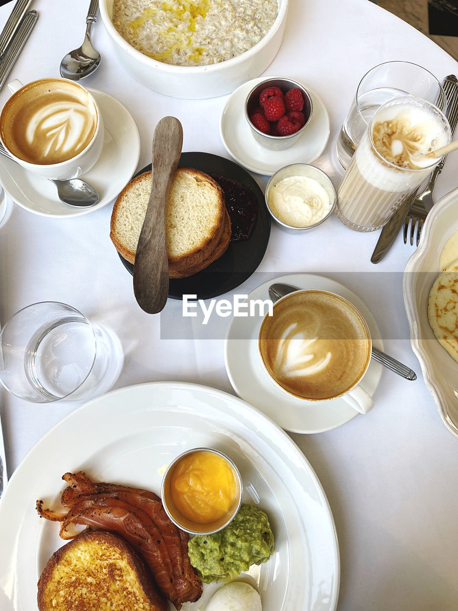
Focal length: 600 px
[request] How much distance lies between the silver teaspoon at (375, 353) and the clear drinking glass at (381, 174), point to point, in mm?
[reply] About 155 millimetres.
[request] Is point (384, 396) at less than 300 millimetres from the camera? (Y/N)
[reply] N.
[request] Tell me the distance from the camera to the second cappuccino cup at (316, 349). (in mm)
[reply] About 530 millimetres.
[request] Quick one: depth of the silver teaspoon at (375, 353), in mm?
[reply] About 529 millimetres.
[request] Find the depth of point (43, 61). (in mm)
[reply] About 607 millimetres.
